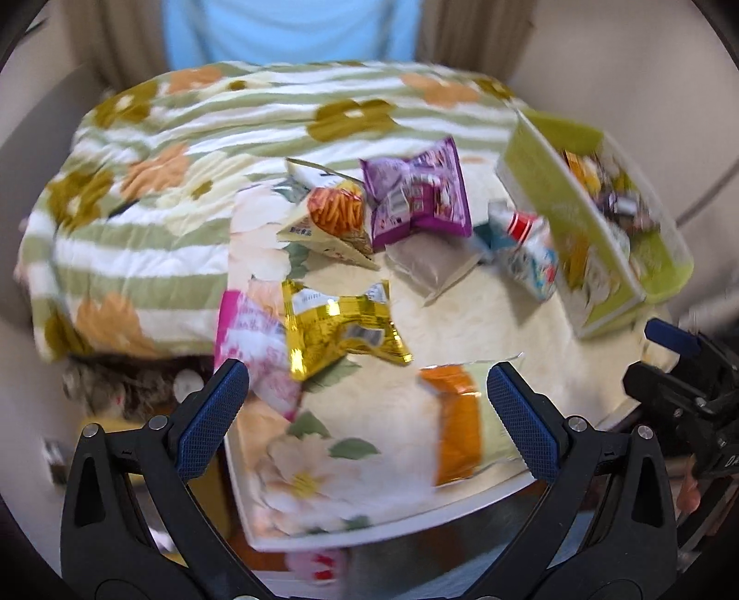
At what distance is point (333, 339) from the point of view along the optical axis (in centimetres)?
22.8

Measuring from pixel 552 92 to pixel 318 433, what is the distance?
1.540 meters

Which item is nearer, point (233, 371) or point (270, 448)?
point (233, 371)

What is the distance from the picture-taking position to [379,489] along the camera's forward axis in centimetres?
21.5

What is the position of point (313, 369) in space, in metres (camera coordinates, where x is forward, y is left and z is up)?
(0.224, 0.046, -0.071)

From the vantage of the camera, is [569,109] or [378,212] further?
[569,109]

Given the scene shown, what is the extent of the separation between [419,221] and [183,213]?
58.4cm

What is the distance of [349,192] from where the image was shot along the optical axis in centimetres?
28.1

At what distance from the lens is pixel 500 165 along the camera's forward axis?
0.402 m

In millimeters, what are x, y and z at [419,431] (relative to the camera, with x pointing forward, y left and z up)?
(244, -48, -143)

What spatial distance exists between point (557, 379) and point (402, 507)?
0.225 metres

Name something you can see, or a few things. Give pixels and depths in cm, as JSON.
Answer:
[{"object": "floral table", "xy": [407, 323], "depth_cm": 29.5}, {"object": "pink packet", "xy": [251, 341], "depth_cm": 21.7}, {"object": "chip packet", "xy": [330, 214], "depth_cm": 26.7}, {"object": "purple packet", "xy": [418, 194], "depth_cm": 28.4}, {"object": "striped floral blanket", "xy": [161, 194], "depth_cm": 59.1}, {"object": "orange-and-green packet", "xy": [457, 420], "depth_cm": 21.3}]

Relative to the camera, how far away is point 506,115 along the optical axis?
870mm

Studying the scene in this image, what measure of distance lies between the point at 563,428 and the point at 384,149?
2.359 feet

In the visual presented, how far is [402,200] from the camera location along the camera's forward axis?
0.945ft

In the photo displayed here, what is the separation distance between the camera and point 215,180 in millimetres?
616

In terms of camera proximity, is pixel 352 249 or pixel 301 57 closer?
pixel 352 249

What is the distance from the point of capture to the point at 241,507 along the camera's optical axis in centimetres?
18.7
